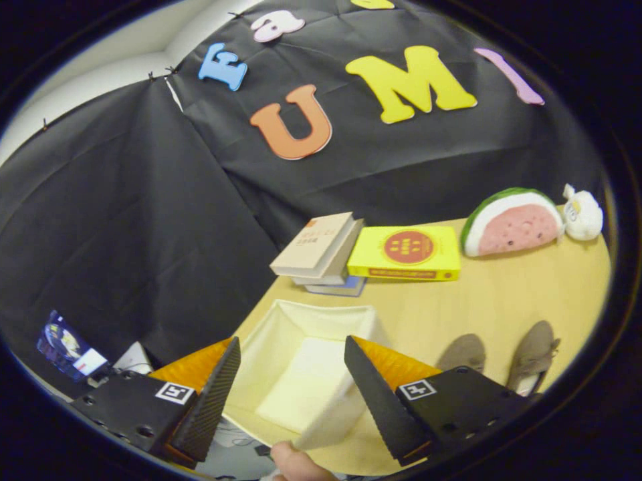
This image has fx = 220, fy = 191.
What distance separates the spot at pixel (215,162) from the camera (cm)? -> 96.9 centimeters
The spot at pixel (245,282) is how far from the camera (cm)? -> 102.1 centimeters
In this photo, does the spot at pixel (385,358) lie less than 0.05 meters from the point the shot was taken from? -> No
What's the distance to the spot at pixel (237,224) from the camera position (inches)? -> 40.2 inches
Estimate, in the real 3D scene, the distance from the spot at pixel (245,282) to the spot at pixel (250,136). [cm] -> 81.4 centimeters
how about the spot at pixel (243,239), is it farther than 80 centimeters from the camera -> Yes
